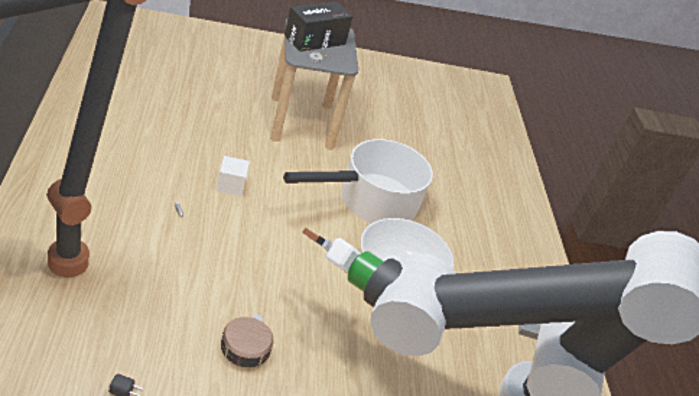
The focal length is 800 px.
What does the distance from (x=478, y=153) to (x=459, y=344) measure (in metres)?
0.607

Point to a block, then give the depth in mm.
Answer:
(233, 177), 1569 mm

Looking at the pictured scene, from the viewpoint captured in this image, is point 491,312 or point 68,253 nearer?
point 491,312

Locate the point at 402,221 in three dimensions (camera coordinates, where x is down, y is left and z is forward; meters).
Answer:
(0.047, -0.102, 1.578)

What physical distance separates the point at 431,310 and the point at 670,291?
316 millimetres

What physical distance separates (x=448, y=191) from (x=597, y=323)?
617mm

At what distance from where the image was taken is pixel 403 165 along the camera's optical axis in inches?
68.06

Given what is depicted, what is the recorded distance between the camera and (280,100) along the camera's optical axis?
1.699 metres

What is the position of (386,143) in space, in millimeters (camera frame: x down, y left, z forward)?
(-115, -77, 1707)

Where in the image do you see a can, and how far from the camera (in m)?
[247,341], 1.285 m

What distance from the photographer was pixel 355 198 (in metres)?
1.624

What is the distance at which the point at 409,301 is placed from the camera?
3.843 ft

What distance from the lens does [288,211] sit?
1.602 meters

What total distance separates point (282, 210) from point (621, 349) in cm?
68.8

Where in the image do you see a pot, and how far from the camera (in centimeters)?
[381,171], 175.2 centimeters

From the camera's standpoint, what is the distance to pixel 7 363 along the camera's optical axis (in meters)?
1.180

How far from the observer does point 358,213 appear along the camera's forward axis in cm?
163.6

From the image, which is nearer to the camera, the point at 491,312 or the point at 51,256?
the point at 491,312

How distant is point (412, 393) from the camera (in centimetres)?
133.5
